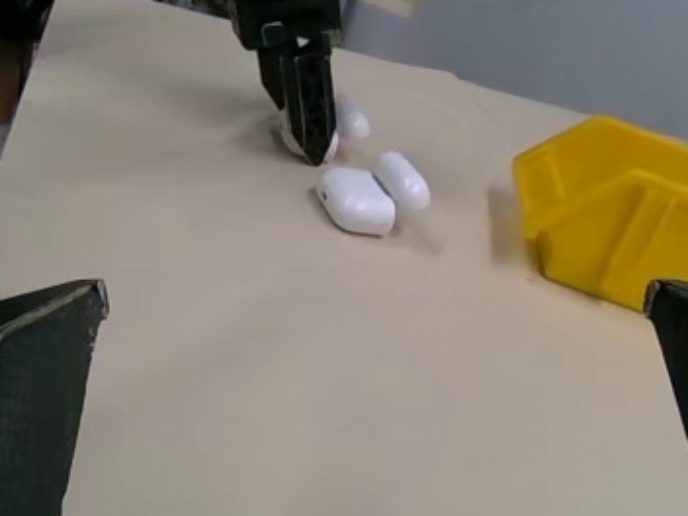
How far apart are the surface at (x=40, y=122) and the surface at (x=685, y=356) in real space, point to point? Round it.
0.38 m or so.

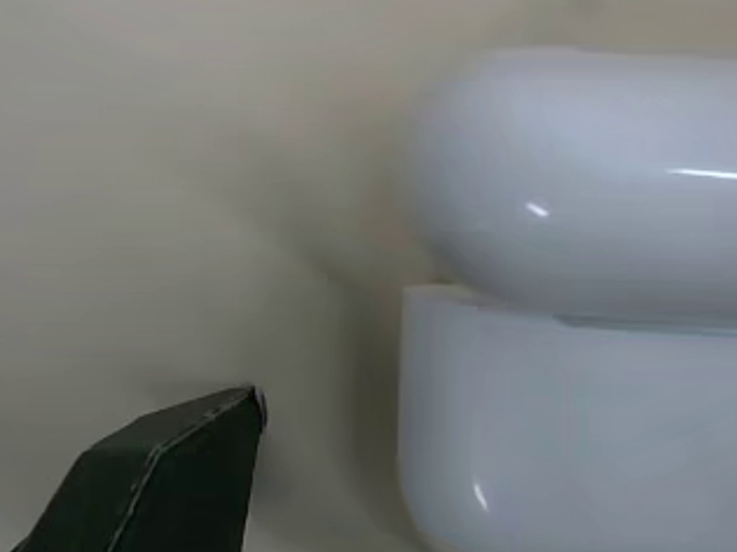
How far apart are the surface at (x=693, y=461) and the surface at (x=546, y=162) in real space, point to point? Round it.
0.03 m or so.

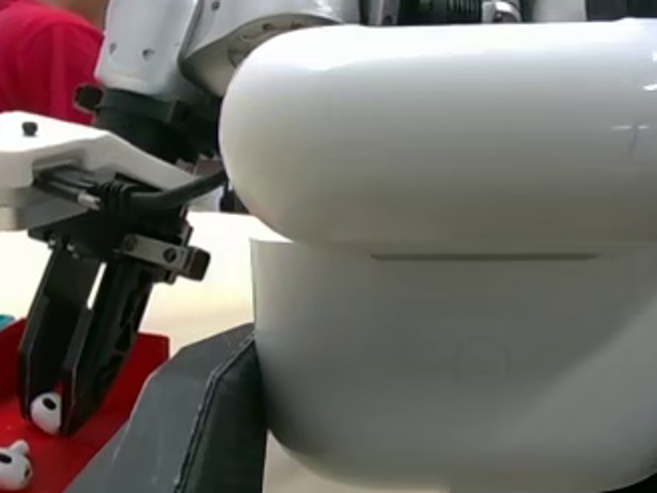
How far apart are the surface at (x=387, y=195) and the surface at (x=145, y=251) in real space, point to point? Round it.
0.24 m or so.

